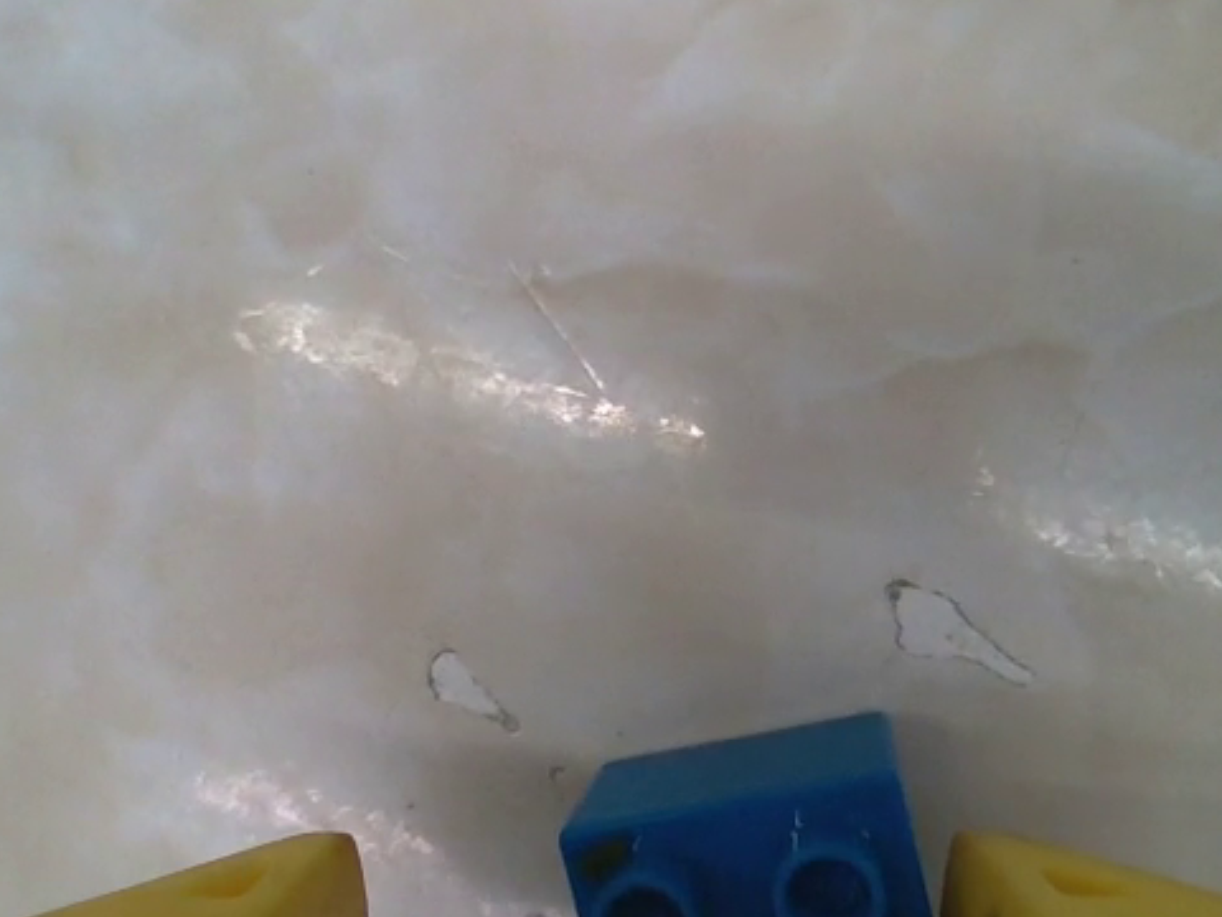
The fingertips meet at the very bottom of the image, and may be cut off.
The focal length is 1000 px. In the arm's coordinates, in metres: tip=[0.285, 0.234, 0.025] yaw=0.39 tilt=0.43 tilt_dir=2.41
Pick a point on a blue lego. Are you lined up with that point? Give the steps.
Blue lego: pixel (763, 915)
Where the gripper would land: (655, 883)
Error right in the picture ≈ 0.011 m
Error up in the picture ≈ 0.000 m
Picture right, in the arm's axes = (cos(yaw), sin(yaw)) = (cos(0.39), sin(0.39)) = (0.925, 0.380)
Picture up, in the arm's axes = (-sin(yaw), cos(yaw)) = (-0.380, 0.925)
Move = error right * picture right + error up * picture up = 0.011 * (0.925, 0.380) + 0.000 * (-0.380, 0.925) = (0.010, 0.004) m
Goal = tip + move = (0.285, 0.234) + (0.010, 0.004) = (0.295, 0.238) m
Length of the move = sqrt(0.010^2 + 0.004^2) = 0.011 m
Lined up (within 0.02 m)? 0.011 < 0.02, so yes
